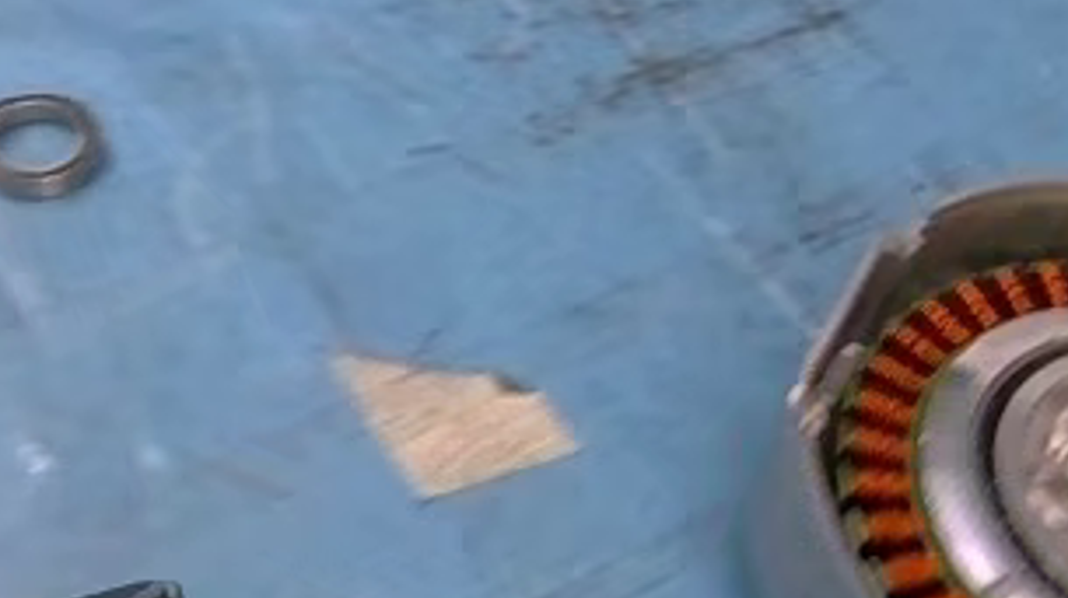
- the small beige scrap size along longest axis (cm): 2.9
